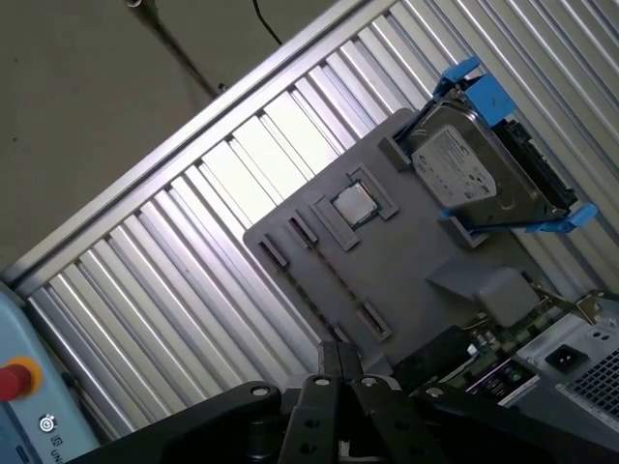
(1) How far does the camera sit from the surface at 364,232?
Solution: Roughly 36.9 centimetres
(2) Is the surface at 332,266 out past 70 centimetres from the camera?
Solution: Nope
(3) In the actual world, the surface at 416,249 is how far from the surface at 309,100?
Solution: Roughly 18.0 centimetres
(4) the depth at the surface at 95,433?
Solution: Roughly 38.0 centimetres
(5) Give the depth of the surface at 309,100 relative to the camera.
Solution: Roughly 37.5 centimetres
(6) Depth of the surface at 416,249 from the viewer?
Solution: Roughly 36.9 centimetres
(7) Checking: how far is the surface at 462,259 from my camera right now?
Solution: Roughly 36.6 centimetres
